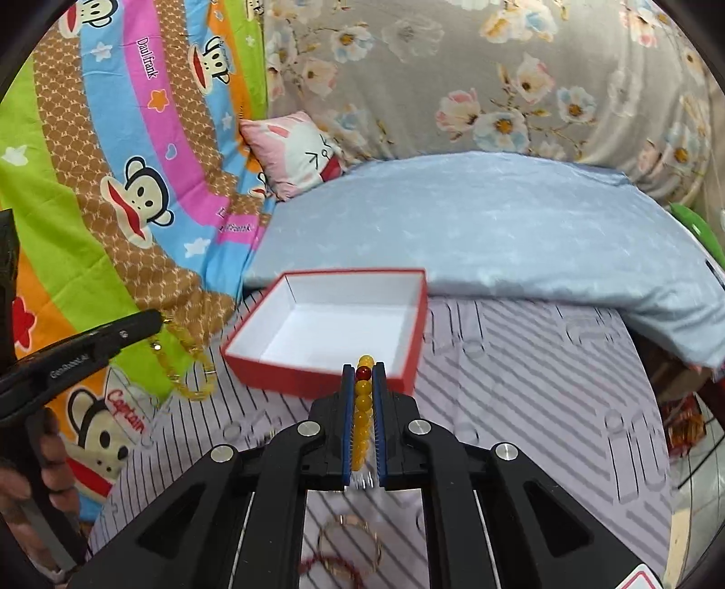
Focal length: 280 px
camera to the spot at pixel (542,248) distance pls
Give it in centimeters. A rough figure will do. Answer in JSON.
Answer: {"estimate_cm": 42}
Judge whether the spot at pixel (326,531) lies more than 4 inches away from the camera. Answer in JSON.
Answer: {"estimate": true}
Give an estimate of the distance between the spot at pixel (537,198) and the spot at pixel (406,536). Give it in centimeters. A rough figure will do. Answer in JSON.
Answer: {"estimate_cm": 77}
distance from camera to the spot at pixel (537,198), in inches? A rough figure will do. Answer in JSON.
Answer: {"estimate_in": 24}
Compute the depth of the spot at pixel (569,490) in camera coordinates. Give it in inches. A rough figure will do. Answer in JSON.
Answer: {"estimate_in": 6}
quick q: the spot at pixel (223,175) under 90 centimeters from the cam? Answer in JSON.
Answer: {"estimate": true}
